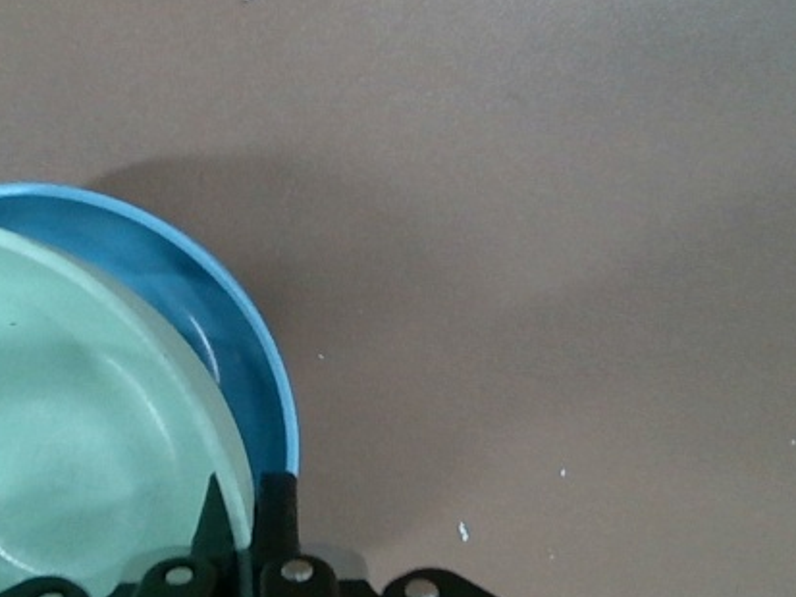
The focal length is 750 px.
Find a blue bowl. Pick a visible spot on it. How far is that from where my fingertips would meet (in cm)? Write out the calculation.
Where the fingertips would meet: pixel (254, 513), depth ≈ 16.4 cm
Blue bowl: pixel (103, 230), depth ≈ 19.0 cm
Ahead = object depth - fingertip depth = 19.0 - 16.4 = 2.6 cm
Right of the fingertips ≈ -4.0 cm
Down from the fingertips ≈ -6.3 cm
Distance = √(ahead² + right² + down²) = √(2.6² + (-4.0)² + (-6.3)²) = 7.9 cm
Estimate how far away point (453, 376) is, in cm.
23.0
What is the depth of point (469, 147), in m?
0.221
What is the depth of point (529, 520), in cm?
23.3
